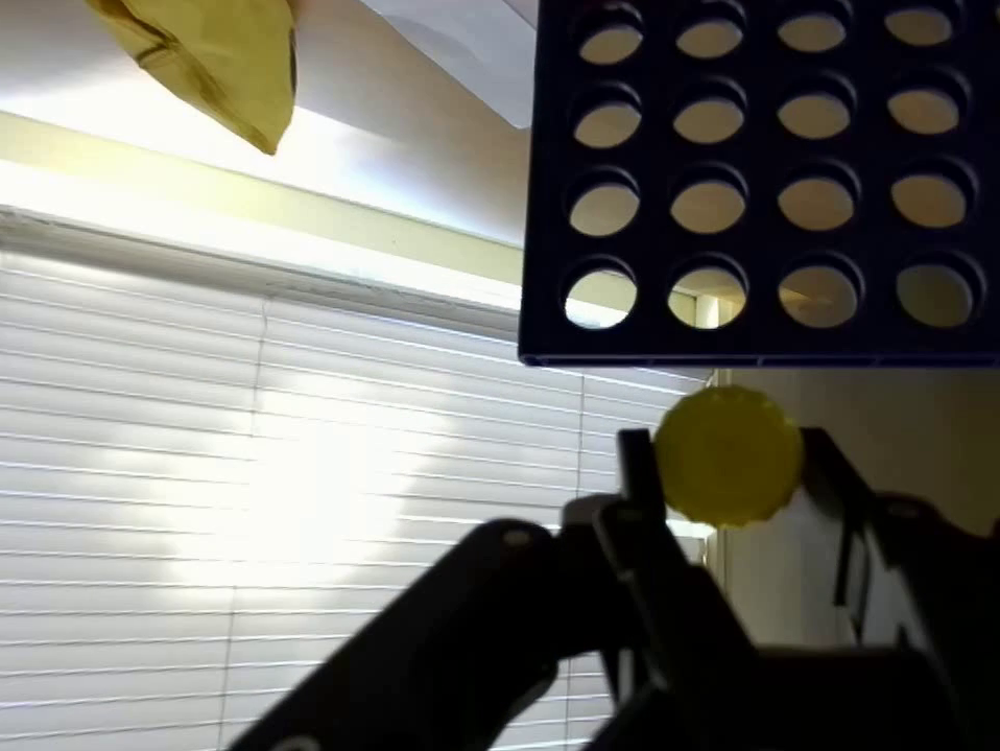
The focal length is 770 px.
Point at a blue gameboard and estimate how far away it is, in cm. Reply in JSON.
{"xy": [870, 156], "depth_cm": 24.0}
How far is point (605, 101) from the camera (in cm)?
26.0
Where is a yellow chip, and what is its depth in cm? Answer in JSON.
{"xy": [729, 456], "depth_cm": 15.8}
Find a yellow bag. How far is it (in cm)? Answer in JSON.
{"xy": [228, 57], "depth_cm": 39.8}
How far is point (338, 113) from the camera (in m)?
0.57
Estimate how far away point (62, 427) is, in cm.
57.4
